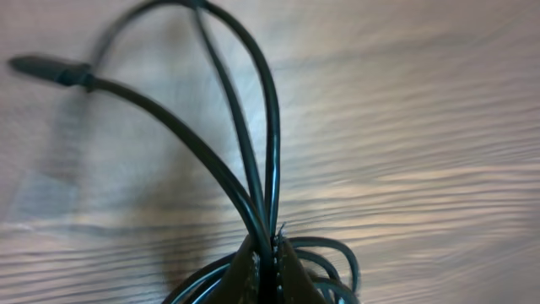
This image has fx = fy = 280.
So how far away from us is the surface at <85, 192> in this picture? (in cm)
~16.6 cm
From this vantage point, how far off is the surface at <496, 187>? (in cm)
~25.4 cm
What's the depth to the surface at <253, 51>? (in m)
~0.191 m
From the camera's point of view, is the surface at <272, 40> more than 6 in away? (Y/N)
Y
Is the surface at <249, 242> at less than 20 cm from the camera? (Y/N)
Y
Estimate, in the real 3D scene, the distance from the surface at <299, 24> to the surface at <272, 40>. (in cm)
~2.5 cm
